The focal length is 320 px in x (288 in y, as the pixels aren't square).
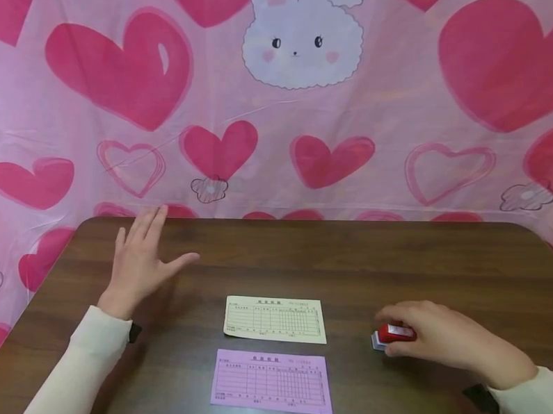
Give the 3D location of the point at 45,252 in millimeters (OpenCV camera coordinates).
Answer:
(-529, 118, 661)

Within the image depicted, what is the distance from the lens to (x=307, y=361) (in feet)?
1.700

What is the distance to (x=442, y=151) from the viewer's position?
656mm

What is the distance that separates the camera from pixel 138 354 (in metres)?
0.496

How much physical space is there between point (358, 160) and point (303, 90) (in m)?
0.193

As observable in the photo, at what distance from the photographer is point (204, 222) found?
75.3cm

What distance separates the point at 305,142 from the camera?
617 millimetres

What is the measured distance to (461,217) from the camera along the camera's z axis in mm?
780

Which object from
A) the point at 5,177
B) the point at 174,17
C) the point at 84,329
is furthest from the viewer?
the point at 5,177

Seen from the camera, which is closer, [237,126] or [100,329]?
[100,329]

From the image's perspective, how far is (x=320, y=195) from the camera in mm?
720

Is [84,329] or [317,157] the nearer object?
[84,329]

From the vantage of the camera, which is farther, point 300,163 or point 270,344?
point 300,163

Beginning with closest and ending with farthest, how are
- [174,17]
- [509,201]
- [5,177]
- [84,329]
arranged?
[84,329]
[174,17]
[5,177]
[509,201]

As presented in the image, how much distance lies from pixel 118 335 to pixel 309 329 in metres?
0.307

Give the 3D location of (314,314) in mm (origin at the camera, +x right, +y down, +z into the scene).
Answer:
(63, 206, 583)

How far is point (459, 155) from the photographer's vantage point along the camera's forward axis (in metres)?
0.660

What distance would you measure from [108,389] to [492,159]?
30.99 inches

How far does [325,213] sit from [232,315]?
0.333 meters

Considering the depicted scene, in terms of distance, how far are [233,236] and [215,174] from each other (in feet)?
0.534

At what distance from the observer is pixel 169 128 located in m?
0.591

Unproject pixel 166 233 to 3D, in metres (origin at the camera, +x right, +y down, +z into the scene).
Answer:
(-0.255, 0.068, 0.719)

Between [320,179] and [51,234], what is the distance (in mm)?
613
